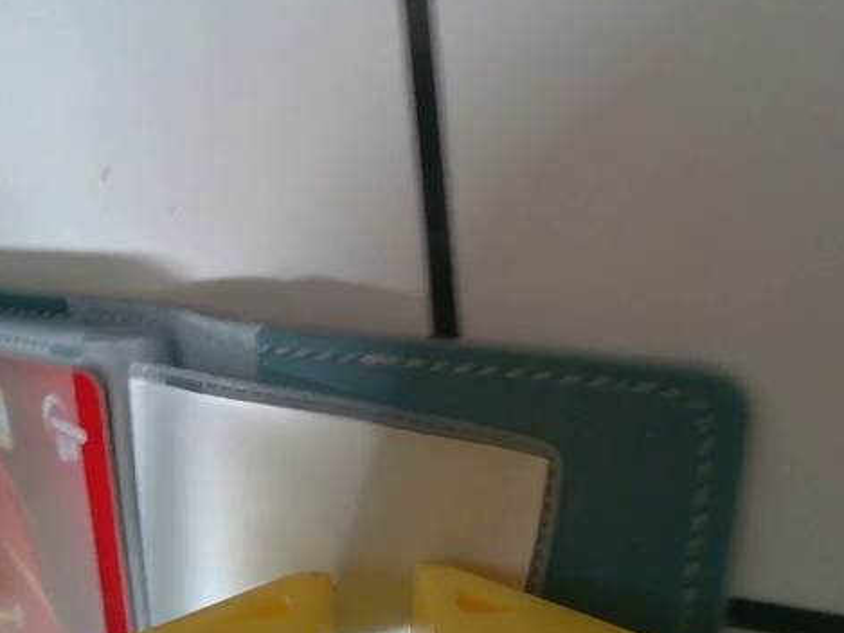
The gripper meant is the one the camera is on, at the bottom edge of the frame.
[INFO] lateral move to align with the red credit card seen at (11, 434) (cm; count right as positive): -5.7
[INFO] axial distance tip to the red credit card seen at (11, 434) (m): 0.027
